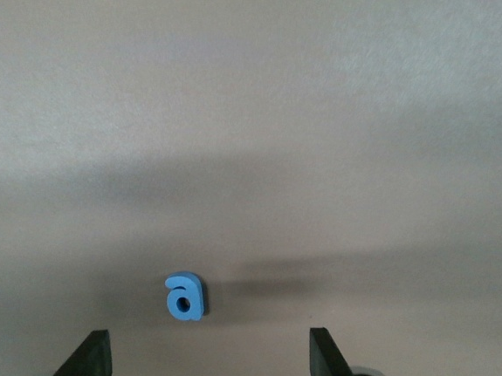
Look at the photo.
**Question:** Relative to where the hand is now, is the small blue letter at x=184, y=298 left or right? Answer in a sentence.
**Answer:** To line up with the small blue letter at x=184, y=298, the gripper must shift left.

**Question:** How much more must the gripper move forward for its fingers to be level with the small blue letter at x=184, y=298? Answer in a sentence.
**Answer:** Projected onto the approach axis, the distance from the fingertips to the small blue letter at x=184, y=298 comes to 7.3 cm.

